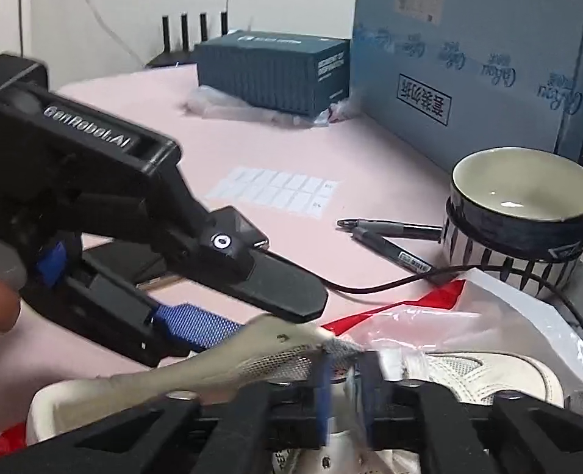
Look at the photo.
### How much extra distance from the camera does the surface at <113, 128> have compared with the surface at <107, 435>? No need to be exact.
2 inches

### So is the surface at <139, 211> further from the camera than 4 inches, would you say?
Yes

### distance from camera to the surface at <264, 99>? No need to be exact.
26 inches

